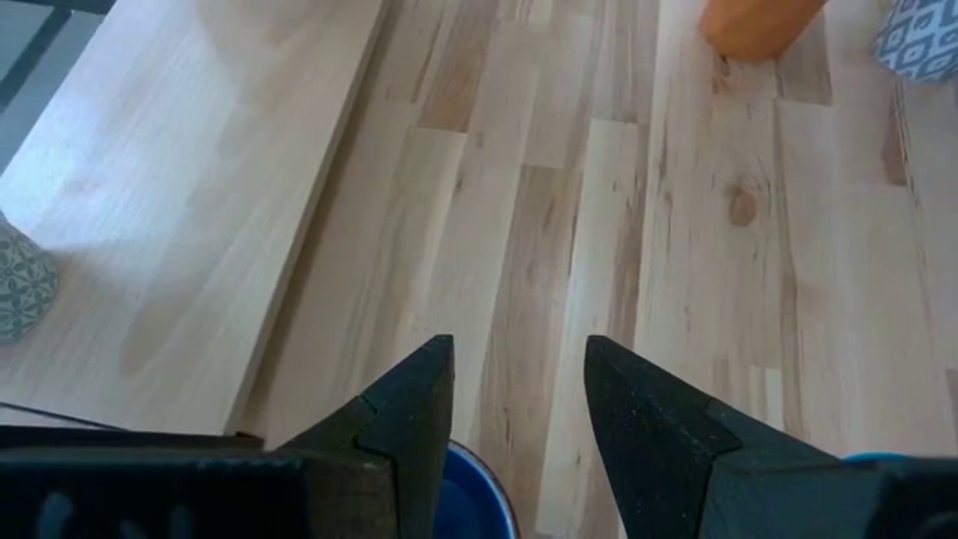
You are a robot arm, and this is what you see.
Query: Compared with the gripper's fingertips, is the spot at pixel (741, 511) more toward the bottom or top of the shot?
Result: The spot at pixel (741, 511) is nearer the bottom of the shot than the gripper's fingertips.
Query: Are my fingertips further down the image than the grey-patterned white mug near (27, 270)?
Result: Yes.
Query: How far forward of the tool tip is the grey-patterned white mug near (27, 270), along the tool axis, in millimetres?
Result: Roughly 137 mm ahead of the tips.
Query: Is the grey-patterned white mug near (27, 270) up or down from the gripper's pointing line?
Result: You'd move down.
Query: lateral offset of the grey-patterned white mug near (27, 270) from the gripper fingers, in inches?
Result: That's 9.7 in left.
